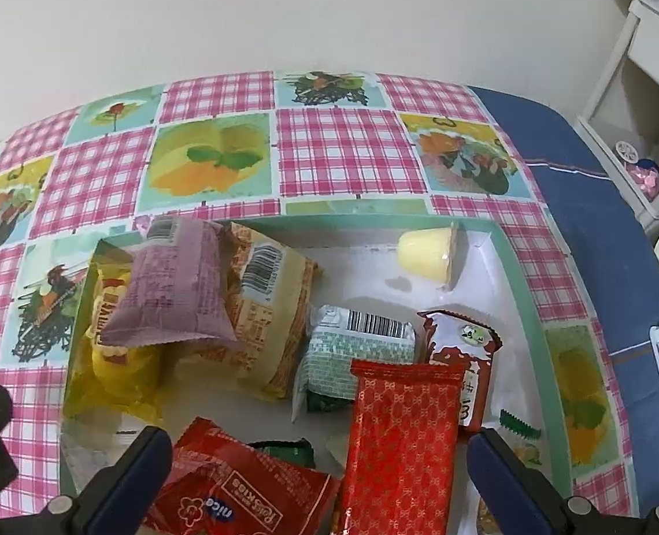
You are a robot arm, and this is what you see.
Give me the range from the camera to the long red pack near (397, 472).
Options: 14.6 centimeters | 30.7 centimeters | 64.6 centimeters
14.6 centimeters
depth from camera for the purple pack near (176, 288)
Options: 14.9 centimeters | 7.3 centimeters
14.9 centimeters
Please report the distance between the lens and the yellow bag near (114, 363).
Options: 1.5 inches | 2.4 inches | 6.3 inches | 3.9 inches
6.3 inches
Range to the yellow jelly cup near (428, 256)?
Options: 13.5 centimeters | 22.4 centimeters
22.4 centimeters
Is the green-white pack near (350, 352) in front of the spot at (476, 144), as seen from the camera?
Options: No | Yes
Yes
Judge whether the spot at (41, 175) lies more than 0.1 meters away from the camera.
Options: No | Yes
Yes
